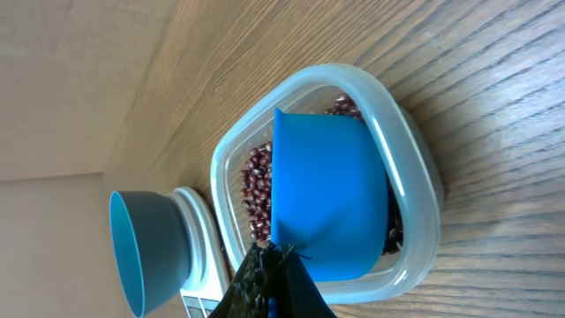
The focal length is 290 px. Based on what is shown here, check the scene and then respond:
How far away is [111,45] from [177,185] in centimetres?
25.6

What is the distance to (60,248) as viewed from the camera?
949mm

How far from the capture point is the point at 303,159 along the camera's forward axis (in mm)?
118

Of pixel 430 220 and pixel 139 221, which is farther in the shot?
pixel 139 221

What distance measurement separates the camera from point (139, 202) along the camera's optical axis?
34.7 centimetres

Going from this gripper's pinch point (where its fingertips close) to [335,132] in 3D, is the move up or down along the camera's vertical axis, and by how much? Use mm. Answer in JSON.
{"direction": "up", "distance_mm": 46}

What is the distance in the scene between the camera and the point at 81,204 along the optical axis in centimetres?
101.7

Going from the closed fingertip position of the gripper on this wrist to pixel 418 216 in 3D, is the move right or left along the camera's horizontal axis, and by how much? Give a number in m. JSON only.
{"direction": "right", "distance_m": 0.052}

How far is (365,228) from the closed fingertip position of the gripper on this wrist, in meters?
0.039

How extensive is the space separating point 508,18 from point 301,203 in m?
0.132

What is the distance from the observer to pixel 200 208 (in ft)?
1.255

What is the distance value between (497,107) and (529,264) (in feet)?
0.256

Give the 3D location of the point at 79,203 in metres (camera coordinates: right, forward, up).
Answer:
(-0.715, 1.013, -0.163)

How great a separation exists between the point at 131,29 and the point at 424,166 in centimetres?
49.3

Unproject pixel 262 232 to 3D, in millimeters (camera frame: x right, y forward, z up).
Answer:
(-13, 220, -58)

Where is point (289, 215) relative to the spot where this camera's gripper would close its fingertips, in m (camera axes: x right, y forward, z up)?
(0.004, 0.016, 0.013)

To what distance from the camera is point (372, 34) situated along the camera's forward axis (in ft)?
0.617

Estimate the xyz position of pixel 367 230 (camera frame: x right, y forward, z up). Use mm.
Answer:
(35, 113, -29)

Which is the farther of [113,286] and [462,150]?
[113,286]

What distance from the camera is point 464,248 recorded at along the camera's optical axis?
15.9 centimetres

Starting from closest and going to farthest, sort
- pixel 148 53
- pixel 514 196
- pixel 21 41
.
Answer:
pixel 514 196 → pixel 21 41 → pixel 148 53

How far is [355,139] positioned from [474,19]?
0.305 feet

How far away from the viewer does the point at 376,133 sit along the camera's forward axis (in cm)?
11.4

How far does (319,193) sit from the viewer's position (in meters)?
0.113

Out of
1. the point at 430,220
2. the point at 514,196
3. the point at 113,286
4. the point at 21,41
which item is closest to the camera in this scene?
the point at 430,220

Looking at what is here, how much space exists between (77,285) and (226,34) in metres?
1.053

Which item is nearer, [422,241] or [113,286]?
[422,241]
